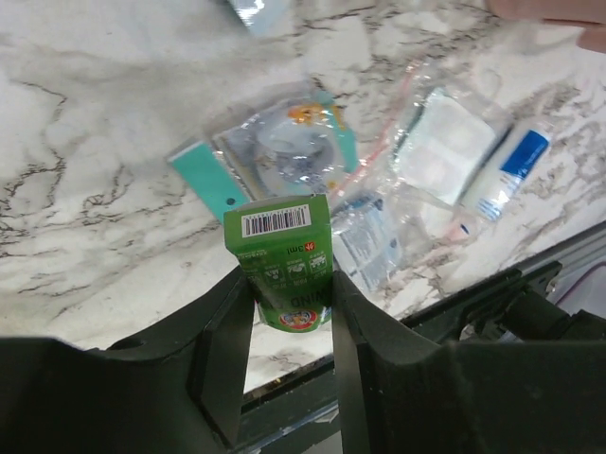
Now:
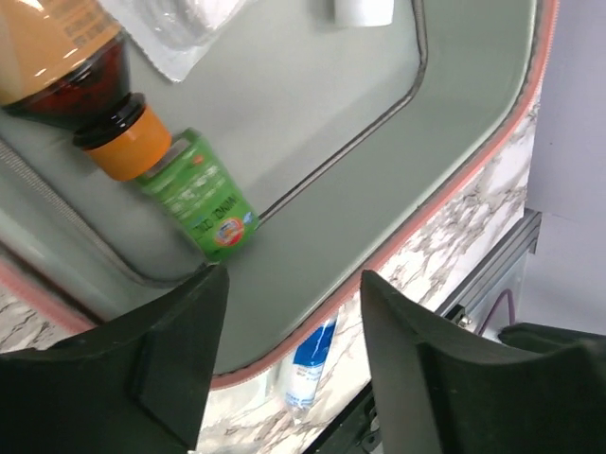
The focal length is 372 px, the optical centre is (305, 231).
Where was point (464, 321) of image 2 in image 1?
[556, 281]
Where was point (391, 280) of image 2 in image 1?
[551, 174]
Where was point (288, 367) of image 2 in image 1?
[489, 174]
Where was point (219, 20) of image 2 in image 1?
out of view
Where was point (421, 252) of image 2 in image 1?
[576, 166]
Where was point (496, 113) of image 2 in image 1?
out of view
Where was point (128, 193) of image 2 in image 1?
out of view
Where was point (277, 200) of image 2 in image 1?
out of view
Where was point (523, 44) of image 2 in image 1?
out of view
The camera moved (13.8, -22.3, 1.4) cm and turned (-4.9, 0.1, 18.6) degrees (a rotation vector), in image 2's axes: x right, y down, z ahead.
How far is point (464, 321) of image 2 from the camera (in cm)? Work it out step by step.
In image 1: (556, 281)
Lens distortion: small
With the camera's turn undone = (556, 281) rotated by (4.9, -0.1, -18.6) degrees = (553, 167)
Disparity in y = 167 - 321 = -154 px
Pixels from centre = 167 - 231 = -64 px
Depth = (focal length * move down - pixels from centre * move ahead) / disparity = (372 * (-22.3) - (-64) * 1.4) / (-154) = (-8295.6 - (-89.6)) / (-154) = -8206 / (-154) = 53.3 cm
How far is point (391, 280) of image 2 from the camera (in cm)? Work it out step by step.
In image 1: (551, 174)
Lens distortion: small
With the camera's turn undone = (551, 174) rotated by (4.9, -0.1, -18.6) degrees = (520, 64)
Disparity in y = 64 - 280 = -216 px
Pixels from centre = 64 - 231 = -167 px
Depth = (focal length * move down - pixels from centre * move ahead) / disparity = (372 * (-22.3) - (-167) * 1.4) / (-216) = (-8295.6 - (-233.8)) / (-216) = -8061.8 / (-216) = 37.3 cm
